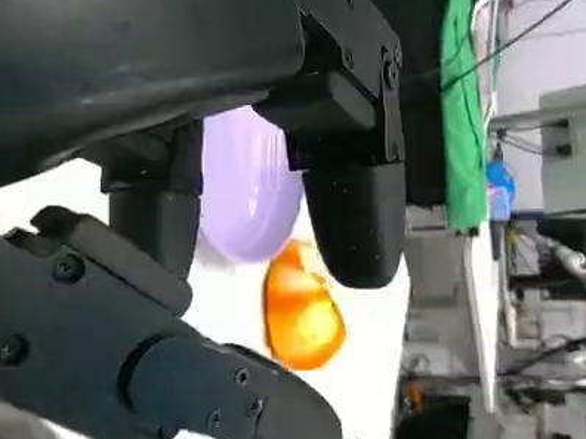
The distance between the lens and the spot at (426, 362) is 298 centimetres.
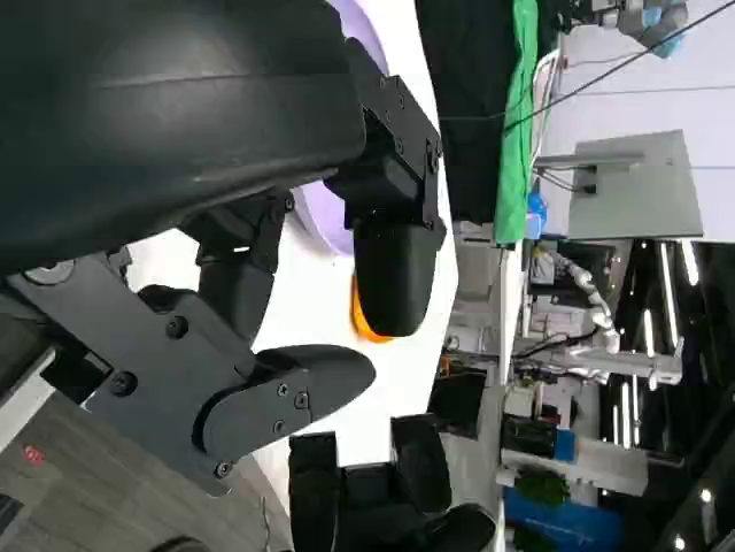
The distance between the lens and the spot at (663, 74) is 209 centimetres.
